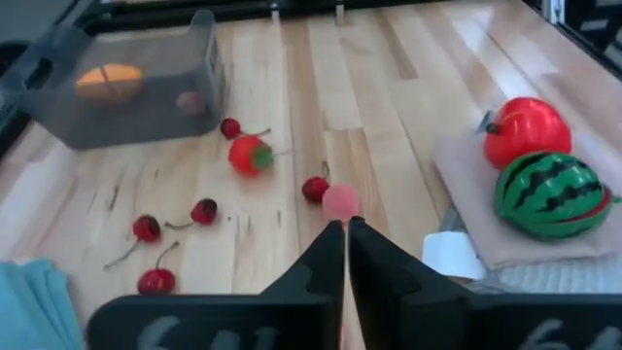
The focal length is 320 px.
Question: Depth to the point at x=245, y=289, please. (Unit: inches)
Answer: 9.4

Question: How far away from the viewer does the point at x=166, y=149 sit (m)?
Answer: 0.341

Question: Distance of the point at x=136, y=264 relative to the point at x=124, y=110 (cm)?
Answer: 15.9

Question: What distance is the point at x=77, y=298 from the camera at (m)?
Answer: 0.239

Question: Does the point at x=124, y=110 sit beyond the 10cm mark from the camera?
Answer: Yes.

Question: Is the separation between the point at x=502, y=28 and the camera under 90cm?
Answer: Yes.

